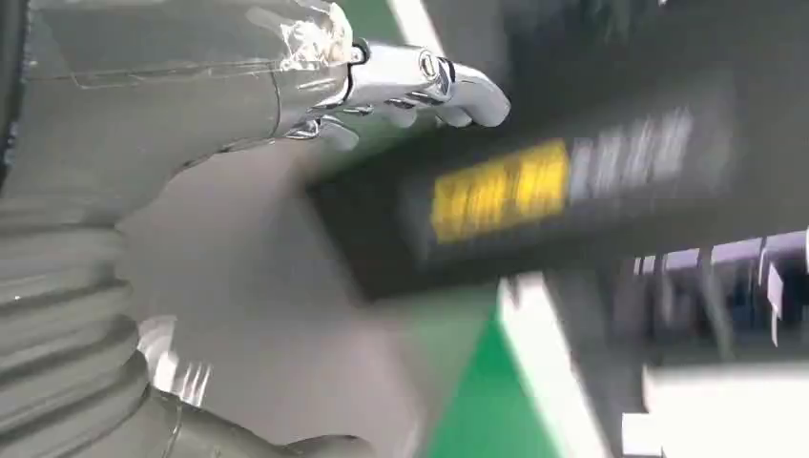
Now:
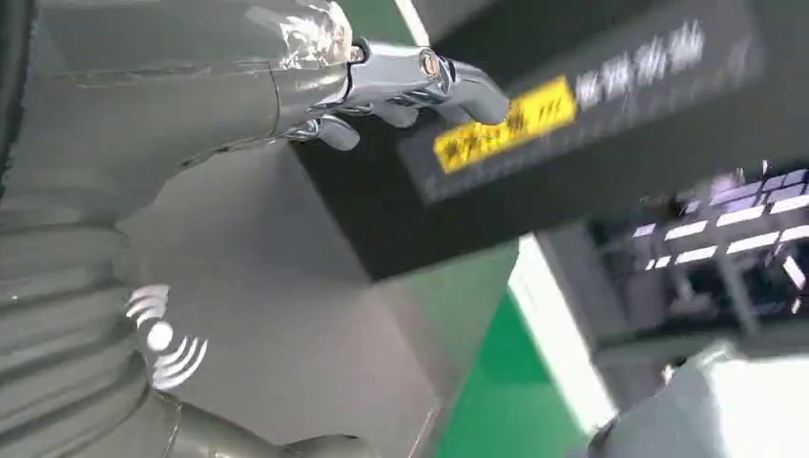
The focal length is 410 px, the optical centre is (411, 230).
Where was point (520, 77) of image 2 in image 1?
[520, 137]
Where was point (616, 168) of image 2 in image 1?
[605, 229]
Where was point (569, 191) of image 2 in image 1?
[559, 245]
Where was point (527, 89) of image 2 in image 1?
[525, 148]
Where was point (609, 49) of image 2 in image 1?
[605, 122]
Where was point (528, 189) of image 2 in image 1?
[521, 239]
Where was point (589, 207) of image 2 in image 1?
[576, 261]
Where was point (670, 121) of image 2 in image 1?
[657, 194]
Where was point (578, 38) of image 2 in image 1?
[577, 109]
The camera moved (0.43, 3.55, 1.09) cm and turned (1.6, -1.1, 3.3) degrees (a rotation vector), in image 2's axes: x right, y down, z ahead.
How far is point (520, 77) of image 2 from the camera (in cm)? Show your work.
Same point in image 1: (520, 137)
Lens distortion: small
With the camera's turn undone = (520, 137) rotated by (-1.6, 1.1, -3.3) degrees = (523, 142)
Shift in y = 142 - 77 = 65 px
Pixels from centre = 142 - 230 = -88 px
Depth = (focal length · move down - pixels from centre · move ahead) / shift = (410 · 3.55 - (-88) · 1.09) / 65 = (1455.5 - (-95.92)) / 65 = 1551.42 / 65 = 23.9 cm
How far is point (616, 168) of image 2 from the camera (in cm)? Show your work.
Same point in image 1: (605, 229)
Lens distortion: small
With the camera's turn undone = (605, 229) rotated by (-1.6, 1.1, -3.3) degrees = (615, 229)
Shift in y = 229 - 168 = 61 px
Pixels from centre = 229 - 230 = -1 px
Depth = (focal length · move down - pixels from centre · move ahead) / shift = (410 · 3.55 - (-1) · 1.09) / 61 = (1455.5 - (-1.09)) / 61 = 1456.59 / 61 = 23.9 cm
